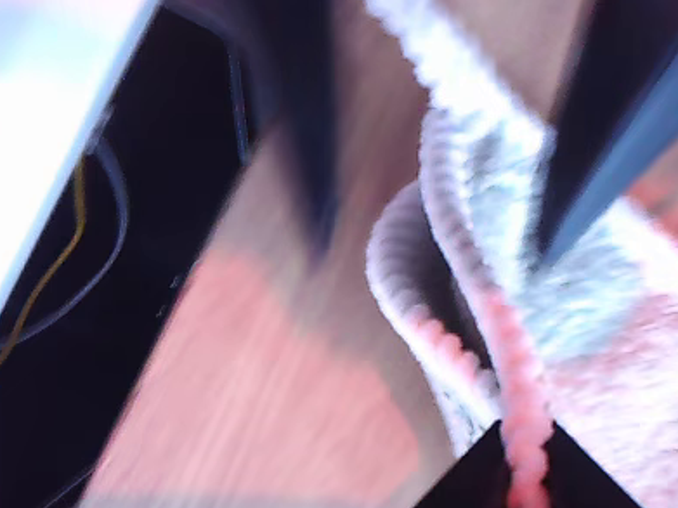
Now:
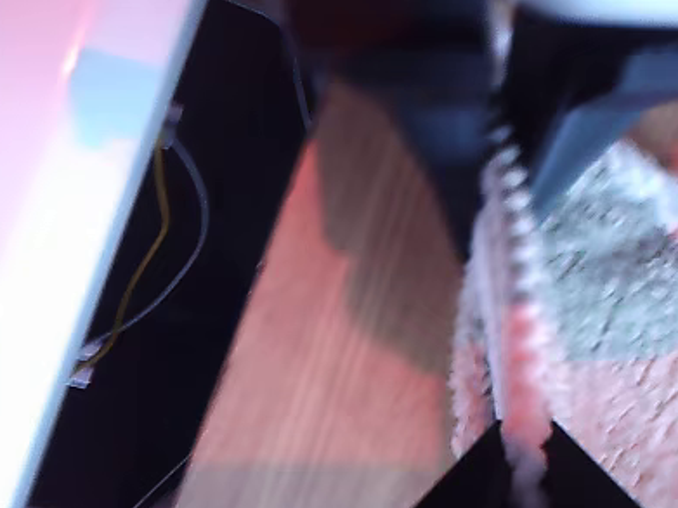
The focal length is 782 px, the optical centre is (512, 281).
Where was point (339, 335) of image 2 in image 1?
[261, 366]
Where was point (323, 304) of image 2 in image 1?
[247, 332]
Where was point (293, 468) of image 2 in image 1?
[199, 506]
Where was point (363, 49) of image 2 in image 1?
moved
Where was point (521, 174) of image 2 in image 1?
moved
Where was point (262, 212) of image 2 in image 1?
[184, 230]
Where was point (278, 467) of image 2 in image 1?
[182, 503]
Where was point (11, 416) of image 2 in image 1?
out of view
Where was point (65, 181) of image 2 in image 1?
out of view
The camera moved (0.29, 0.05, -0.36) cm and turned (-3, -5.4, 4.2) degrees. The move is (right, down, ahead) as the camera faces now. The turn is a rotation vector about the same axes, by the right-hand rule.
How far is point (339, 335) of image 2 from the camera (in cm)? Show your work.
Match in image 1: (261, 366)
Lens distortion: small
Corrected for the turn = (261, 366) rotated by (3, 5.4, -4.2) degrees = (346, 338)
Disparity in x = 346 - 339 = 7 px, too small to triangulate
Depth: about 19.2 cm
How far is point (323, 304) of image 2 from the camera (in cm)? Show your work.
Match in image 1: (247, 332)
Lens distortion: small
Corrected for the turn = (247, 332) rotated by (3, 5.4, -4.2) degrees = (330, 306)
Disparity in x = 330 - 323 = 7 px, too small to triangulate
Depth: about 19.1 cm
